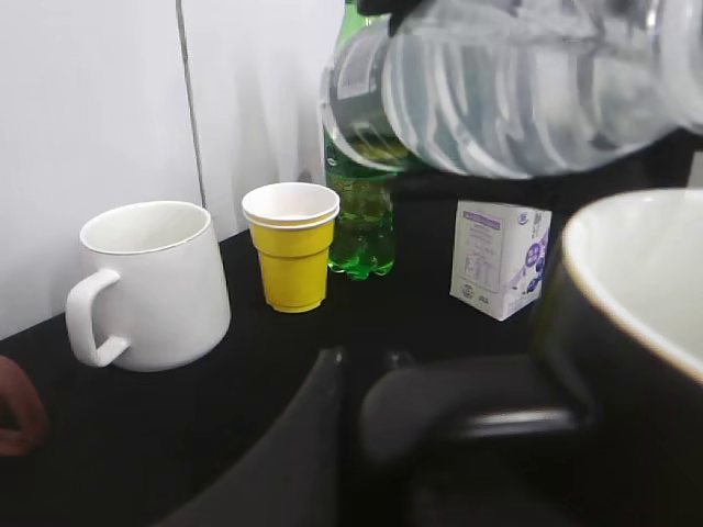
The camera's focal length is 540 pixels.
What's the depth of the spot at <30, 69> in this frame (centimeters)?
36.2
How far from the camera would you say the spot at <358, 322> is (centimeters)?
41.1
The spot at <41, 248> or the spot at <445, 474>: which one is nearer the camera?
spot at <445, 474>
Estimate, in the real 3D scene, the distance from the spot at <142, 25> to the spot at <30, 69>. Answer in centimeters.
9.3
